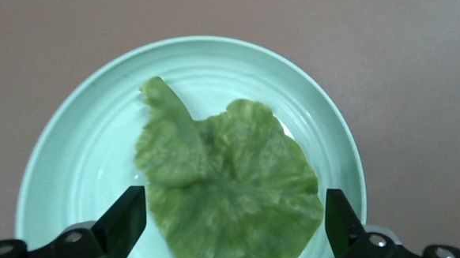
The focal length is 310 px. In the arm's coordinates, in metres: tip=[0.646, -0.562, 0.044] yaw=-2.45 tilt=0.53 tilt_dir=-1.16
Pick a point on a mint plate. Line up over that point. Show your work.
Mint plate: at (316, 108)
Where the gripper would land: (231, 206)
Offset right in the image ≈ 0.066 m
Offset up in the image ≈ 0.072 m
Image right, in the arm's axes = (cos(yaw), sin(yaw)) = (cos(-2.45), sin(-2.45)) = (-0.770, -0.638)
Image up, in the arm's axes = (-sin(yaw), cos(yaw)) = (0.638, -0.770)
Move = offset right * image right + offset up * image up = 0.066 * (-0.770, -0.638) + 0.072 * (0.638, -0.770) = (-0.005, -0.098) m
New position = tip + move = (0.646, -0.562) + (-0.005, -0.098) = (0.641, -0.660) m
Length of the move = sqrt((-0.005)^2 + (-0.098)^2) = 0.098 m
Lined up before moving (within 0.02 m)? 0.098 >= 0.02, so no
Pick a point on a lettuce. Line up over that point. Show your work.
Lettuce: at (226, 179)
Where the gripper would land: (231, 206)
Offset right in the image ≈ -0.002 m
Offset up in the image ≈ 0.018 m
Image right, in the arm's axes = (cos(yaw), sin(yaw)) = (cos(-2.45), sin(-2.45)) = (-0.770, -0.638)
Image up, in the arm's axes = (-sin(yaw), cos(yaw)) = (0.638, -0.770)
Move = offset right * image right + offset up * image up = -0.002 * (-0.770, -0.638) + 0.018 * (0.638, -0.770) = (0.013, -0.013) m
New position = tip + move = (0.646, -0.562) + (0.013, -0.013) = (0.659, -0.575) m
Length of the move = sqrt(0.013^2 + (-0.013)^2) = 0.018 m
Lined up before moving (within 0.02 m)? 0.018 < 0.02, so yes
